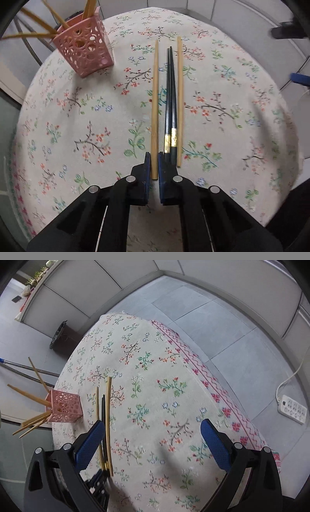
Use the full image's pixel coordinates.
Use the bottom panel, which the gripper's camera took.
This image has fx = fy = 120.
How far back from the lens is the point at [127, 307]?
31.3 inches
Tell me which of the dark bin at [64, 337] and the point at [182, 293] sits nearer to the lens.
the point at [182, 293]
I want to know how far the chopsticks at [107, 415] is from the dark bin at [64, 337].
34.8 inches
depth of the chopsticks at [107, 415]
9.8 inches
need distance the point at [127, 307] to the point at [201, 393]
37.5 inches
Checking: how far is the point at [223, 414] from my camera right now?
5.9 inches
